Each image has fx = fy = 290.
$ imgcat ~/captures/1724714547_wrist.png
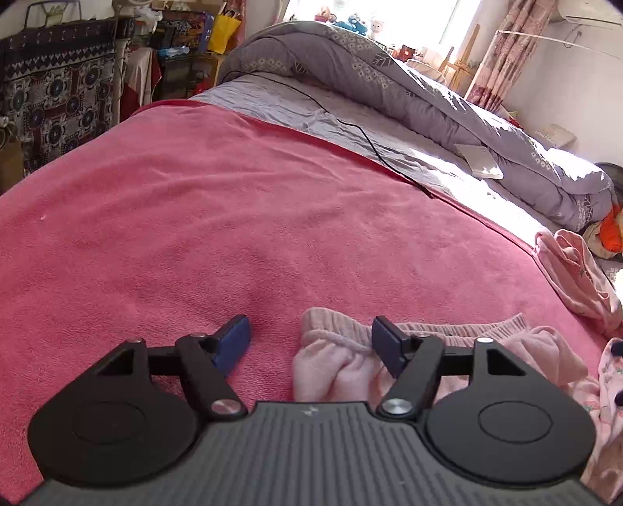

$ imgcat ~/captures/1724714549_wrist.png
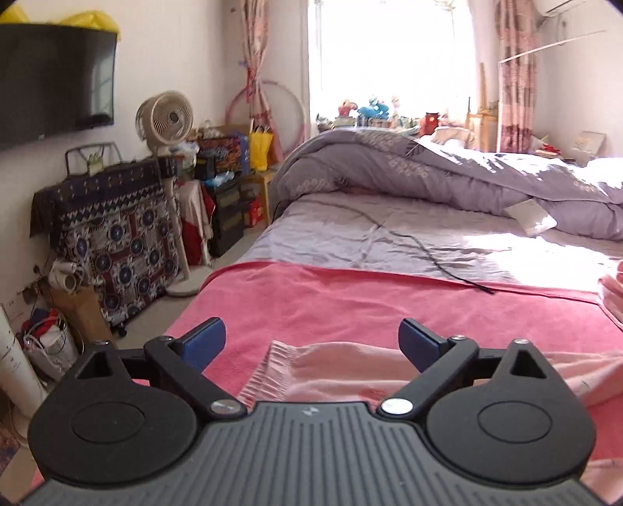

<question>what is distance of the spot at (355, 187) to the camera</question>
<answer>The camera's distance to the spot at (355, 187) comes out to 0.992 meters.</answer>
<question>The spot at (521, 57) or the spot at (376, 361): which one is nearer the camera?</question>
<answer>Of the spot at (521, 57) and the spot at (376, 361), the shallower in depth is the spot at (376, 361).</answer>
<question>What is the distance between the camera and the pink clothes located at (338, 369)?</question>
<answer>The pink clothes located at (338, 369) are at a depth of 0.241 meters.</answer>
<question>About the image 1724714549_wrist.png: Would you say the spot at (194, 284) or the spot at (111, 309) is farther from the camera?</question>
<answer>Comparing how far the spot at (194, 284) and the spot at (111, 309) are from the camera, the farther is the spot at (194, 284).</answer>
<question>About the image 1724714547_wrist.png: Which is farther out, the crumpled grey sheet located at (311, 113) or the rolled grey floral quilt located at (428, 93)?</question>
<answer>When the crumpled grey sheet located at (311, 113) and the rolled grey floral quilt located at (428, 93) are compared by camera distance, the farther is the rolled grey floral quilt.</answer>
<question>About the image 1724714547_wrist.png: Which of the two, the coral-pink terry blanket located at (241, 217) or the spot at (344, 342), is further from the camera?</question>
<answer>Between the coral-pink terry blanket located at (241, 217) and the spot at (344, 342), the object deeper in the scene is the coral-pink terry blanket located at (241, 217).</answer>
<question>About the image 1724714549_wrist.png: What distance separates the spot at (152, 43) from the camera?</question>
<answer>Measured from the camera, the spot at (152, 43) is 1.242 meters away.</answer>
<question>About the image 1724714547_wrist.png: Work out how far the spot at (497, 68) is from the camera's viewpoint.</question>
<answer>The distance between the lens and the spot at (497, 68) is 1.577 meters.</answer>
